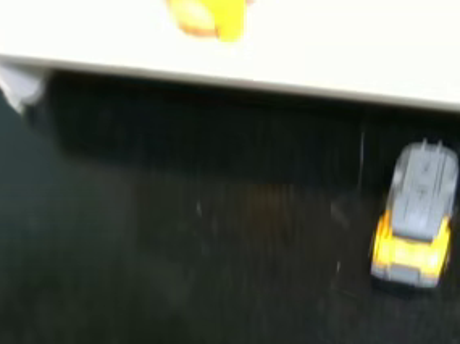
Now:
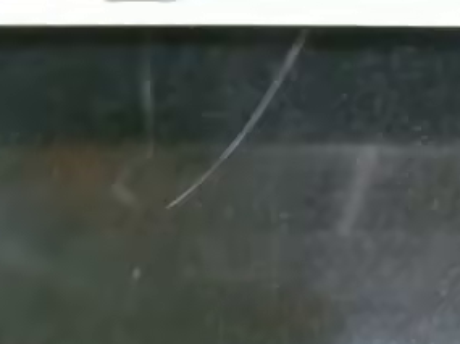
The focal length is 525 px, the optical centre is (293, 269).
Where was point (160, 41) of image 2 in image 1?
[371, 119]
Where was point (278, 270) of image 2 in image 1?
[440, 282]
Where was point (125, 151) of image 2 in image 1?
[337, 186]
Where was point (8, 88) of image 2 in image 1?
[263, 135]
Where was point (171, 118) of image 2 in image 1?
[373, 169]
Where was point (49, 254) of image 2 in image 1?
[275, 245]
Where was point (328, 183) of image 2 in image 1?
out of view
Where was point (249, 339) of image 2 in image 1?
[413, 326]
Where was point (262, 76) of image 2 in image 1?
hidden
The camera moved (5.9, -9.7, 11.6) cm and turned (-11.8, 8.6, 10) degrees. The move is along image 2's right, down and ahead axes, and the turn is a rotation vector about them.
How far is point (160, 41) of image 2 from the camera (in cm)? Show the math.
In image 1: (371, 119)
Lens distortion: small
Without the rotation = (371, 119) rotated by (11.8, -8.6, -10) degrees = (256, -11)
Parallax in x = 256 - 160 = 96 px
Pixels from centre = 256 - 293 = -37 px
Depth = (focal length · move right - pixels from centre · move ahead) / parallax = (525 · 5.9 - (-37) · 11.6) / 96 = (3097.5 - (-429.2)) / 96 = 3526.7 / 96 = 36.7 cm
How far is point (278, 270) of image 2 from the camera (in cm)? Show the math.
In image 1: (440, 282)
Lens distortion: small
Without the rotation = (440, 282) rotated by (11.8, -8.6, -10) degrees = (351, 156)
Parallax in y = 156 - 270 = -114 px
Pixels from centre = 156 - 269 = -113 px
Depth = (focal length · move down - pixels from centre · move ahead) / parallax = (525 · (-9.7) - (-113) · 11.6) / (-114) = (-5092.5 - (-1310.8)) / (-114) = -3781.7 / (-114) = 33.2 cm
